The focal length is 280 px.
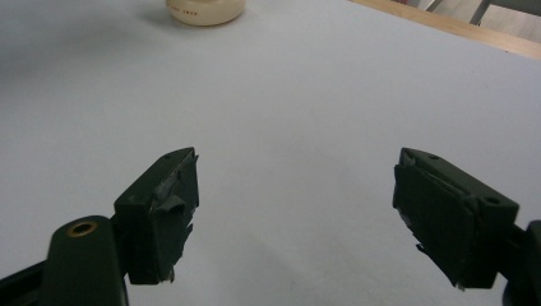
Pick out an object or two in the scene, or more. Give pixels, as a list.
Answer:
- cup (206, 10)

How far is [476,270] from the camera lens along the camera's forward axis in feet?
0.221

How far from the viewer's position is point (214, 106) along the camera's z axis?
0.251 meters

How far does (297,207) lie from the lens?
7.35 inches

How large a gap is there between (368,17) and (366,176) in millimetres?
266

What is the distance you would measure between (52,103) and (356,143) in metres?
0.272

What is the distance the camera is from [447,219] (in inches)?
2.83

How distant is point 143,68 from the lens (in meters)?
0.288

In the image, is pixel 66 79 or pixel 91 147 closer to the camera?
pixel 91 147

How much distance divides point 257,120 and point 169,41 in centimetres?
17.0

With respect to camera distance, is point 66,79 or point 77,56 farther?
point 77,56

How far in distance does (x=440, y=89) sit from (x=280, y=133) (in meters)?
0.171

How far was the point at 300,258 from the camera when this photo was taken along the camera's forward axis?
0.165 metres

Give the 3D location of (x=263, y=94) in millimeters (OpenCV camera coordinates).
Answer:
(-6, -54, 262)

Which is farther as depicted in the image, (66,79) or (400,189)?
(66,79)

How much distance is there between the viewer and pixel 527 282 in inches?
2.37

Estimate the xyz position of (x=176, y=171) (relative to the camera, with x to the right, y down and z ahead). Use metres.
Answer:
(-0.028, 0.006, 0.084)

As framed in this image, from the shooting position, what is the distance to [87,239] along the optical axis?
2.48 inches
